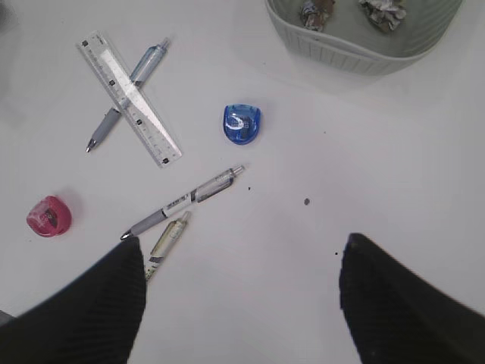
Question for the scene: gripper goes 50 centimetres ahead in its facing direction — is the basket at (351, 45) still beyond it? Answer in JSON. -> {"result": false}
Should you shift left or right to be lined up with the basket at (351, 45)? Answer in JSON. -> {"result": "right"}
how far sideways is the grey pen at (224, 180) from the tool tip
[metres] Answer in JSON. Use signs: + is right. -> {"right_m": -0.012}
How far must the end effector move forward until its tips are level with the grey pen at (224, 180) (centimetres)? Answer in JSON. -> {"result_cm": 24.3}
